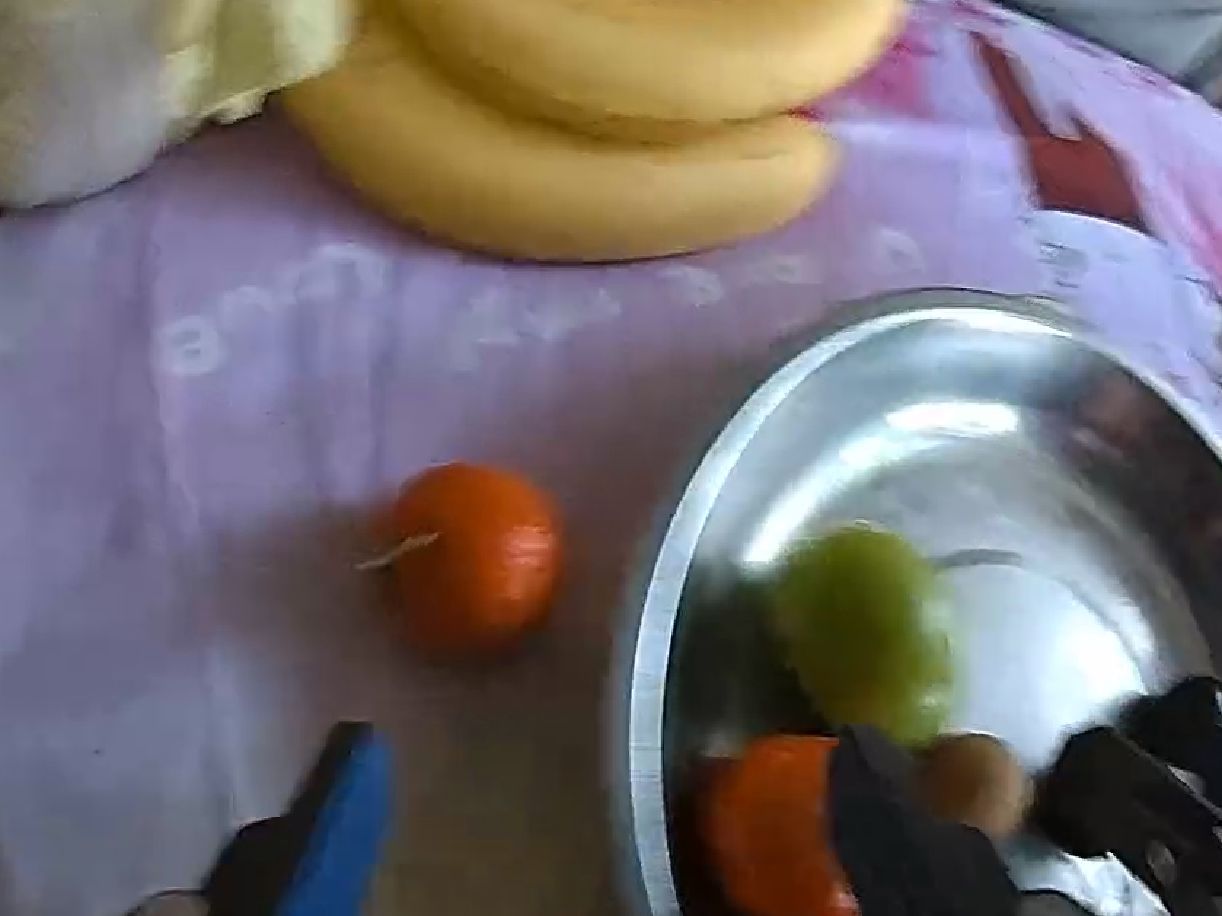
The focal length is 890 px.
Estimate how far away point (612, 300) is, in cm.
22.4
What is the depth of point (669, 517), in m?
0.167
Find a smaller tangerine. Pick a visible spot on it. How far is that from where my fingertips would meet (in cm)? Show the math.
Where the fingertips would meet: at (599, 746), depth ≈ 13.1 cm
Smaller tangerine: at (472, 559), depth ≈ 15.8 cm
Ahead = object depth - fingertip depth = 15.8 - 13.1 = 2.7 cm
Right of the fingertips ≈ -2.3 cm
Down from the fingertips ≈ -2.7 cm
Straight-line distance = sqrt(ahead^2 + right^2 + down^2) = sqrt(2.7^2 + (-2.3)^2 + (-2.7)^2) = 4.5 cm
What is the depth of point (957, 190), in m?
0.287
